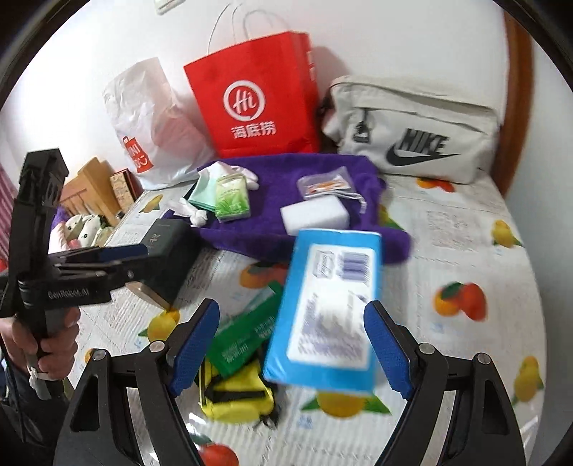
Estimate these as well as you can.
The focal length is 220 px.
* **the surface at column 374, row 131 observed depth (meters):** 0.32
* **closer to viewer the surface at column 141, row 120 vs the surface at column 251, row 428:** surface at column 251, row 428
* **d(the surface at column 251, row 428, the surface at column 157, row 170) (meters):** 0.52
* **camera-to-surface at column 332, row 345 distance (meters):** 0.16
